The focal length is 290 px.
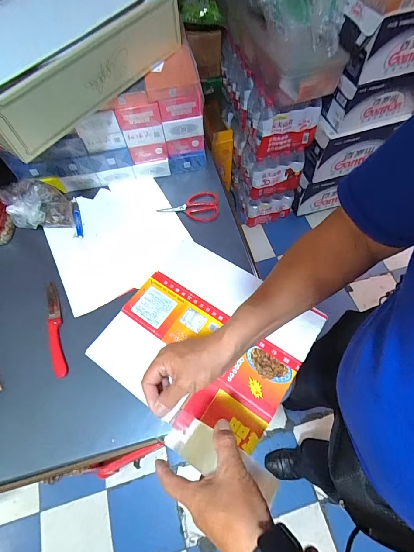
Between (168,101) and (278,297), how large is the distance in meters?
0.499

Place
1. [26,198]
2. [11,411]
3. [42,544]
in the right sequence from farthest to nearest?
[42,544], [26,198], [11,411]

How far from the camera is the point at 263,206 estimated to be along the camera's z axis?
4.919 feet

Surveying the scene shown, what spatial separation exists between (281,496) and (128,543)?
562mm

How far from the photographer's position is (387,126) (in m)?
1.154

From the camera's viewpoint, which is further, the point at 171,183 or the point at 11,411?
the point at 171,183

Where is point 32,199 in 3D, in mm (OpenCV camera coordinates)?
(-393, -172, 653)

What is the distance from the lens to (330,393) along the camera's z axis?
2.097ft

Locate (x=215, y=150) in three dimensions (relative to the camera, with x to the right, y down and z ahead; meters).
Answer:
(0.040, -0.629, 1.456)

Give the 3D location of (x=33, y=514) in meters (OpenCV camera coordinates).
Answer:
(-0.636, 0.877, 1.069)

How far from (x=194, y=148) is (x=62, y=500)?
1.300m

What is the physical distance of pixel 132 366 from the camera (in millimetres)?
529

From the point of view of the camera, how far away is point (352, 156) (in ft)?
4.056

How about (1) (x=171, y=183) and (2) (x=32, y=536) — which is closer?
(1) (x=171, y=183)

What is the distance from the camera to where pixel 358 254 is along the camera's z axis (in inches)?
13.55

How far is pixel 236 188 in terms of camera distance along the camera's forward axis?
160.6cm

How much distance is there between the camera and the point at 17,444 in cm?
47.8

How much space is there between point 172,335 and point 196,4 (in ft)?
4.479

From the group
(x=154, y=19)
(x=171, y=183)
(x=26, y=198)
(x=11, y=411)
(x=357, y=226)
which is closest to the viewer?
(x=357, y=226)

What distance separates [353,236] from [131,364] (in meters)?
0.419

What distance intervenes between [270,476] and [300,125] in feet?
4.314

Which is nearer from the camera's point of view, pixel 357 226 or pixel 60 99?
pixel 357 226

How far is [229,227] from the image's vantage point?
66.5 centimetres
